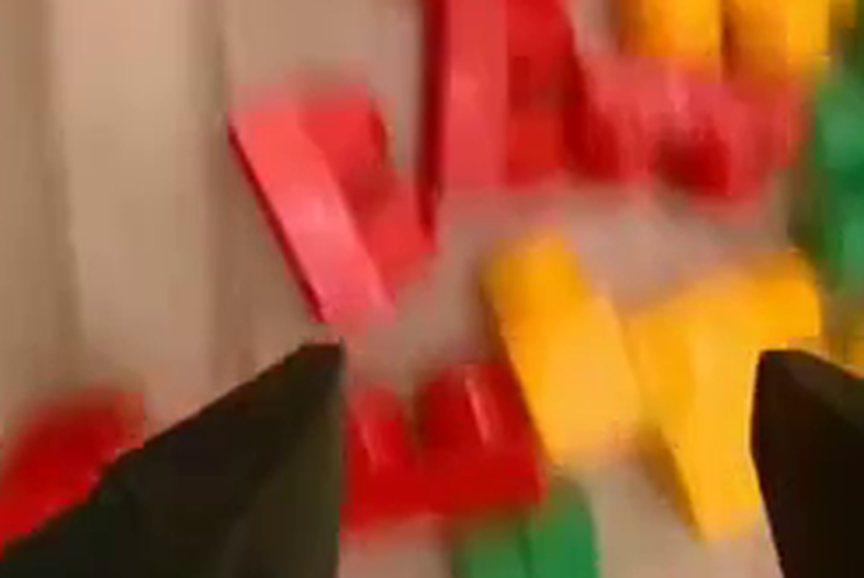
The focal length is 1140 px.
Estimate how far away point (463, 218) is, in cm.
33.5
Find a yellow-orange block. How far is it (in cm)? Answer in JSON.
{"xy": [557, 317], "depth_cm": 30.7}
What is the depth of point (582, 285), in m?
0.313
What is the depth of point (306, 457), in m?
0.083
